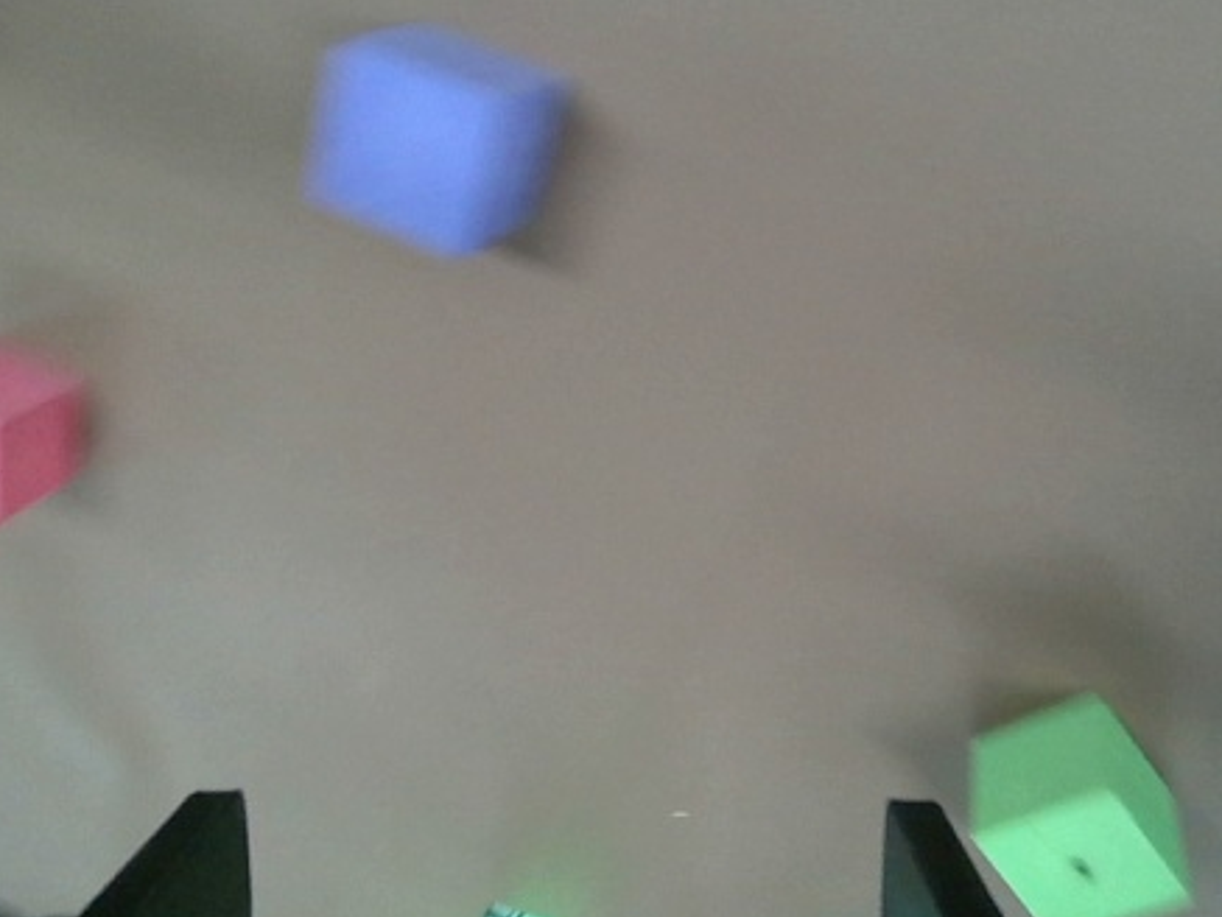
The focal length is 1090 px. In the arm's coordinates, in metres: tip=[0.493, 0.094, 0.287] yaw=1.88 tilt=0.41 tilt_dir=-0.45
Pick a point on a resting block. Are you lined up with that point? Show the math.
Resting block: pixel (437, 124)
Where the gripper would land: (830, 289)
Error right in the image ≈ -0.132 m
Error up in the image ≈ 0.066 m
Image right, in the arm's axes = (cos(yaw), sin(yaw)) = (cos(1.88), sin(1.88)) = (-0.304, 0.953)
Image up, in the arm's axes = (-sin(yaw), cos(yaw)) = (-0.953, -0.304)
Move = error right × image right + error up × image up = -0.132 × (-0.304, 0.953) + 0.066 × (-0.953, -0.304) = (-0.023, -0.146) m
Target = tip + move = (0.493, 0.094) + (-0.023, -0.146) = (0.470, -0.052) m
Length of the move = √((-0.023)² + (-0.146)²) = 0.148 m
Lined up (within 0.02 m)? 0.148 ≥ 0.02, so no
